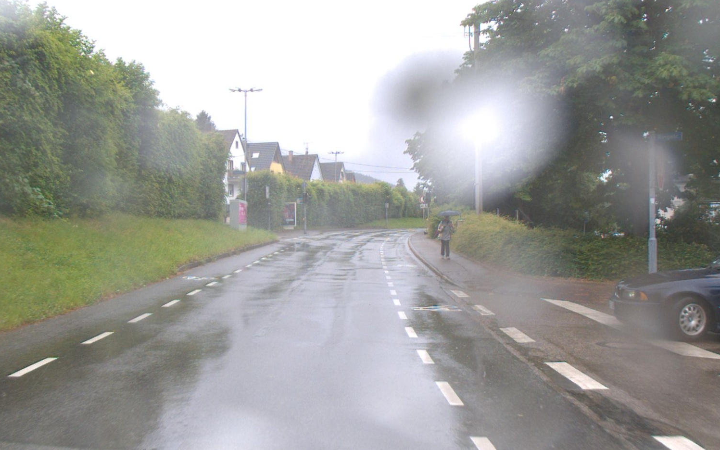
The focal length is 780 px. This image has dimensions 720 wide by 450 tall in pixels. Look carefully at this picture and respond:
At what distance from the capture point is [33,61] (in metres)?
18.7

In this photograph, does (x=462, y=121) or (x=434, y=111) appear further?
(x=434, y=111)

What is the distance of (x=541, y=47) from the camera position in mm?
21074

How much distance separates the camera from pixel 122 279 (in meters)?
16.1

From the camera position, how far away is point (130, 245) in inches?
861

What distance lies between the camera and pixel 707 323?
1075 cm

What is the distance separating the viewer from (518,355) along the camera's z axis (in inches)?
364

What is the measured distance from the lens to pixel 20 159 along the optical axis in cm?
1802

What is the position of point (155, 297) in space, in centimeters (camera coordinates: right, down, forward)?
(-409, 138, 1543)

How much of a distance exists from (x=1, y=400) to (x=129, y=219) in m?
10.3

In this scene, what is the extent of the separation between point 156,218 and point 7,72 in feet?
44.8

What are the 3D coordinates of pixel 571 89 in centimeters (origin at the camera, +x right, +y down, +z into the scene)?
(469, -287, 1740)

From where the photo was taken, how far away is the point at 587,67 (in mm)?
16175

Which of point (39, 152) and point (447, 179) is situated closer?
point (39, 152)

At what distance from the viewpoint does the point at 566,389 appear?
7404mm

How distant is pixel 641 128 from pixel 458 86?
35169mm

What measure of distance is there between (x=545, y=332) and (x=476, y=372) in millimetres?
3284

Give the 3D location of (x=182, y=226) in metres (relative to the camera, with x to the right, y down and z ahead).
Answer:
(-7.12, 0.06, 30.90)

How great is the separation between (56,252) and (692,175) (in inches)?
574

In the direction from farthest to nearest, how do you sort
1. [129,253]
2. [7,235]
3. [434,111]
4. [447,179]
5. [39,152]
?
[434,111] → [447,179] → [129,253] → [39,152] → [7,235]

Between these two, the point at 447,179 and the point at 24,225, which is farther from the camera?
the point at 447,179

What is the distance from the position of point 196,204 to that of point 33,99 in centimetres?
1989

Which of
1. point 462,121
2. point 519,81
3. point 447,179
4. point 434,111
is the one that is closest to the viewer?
point 519,81
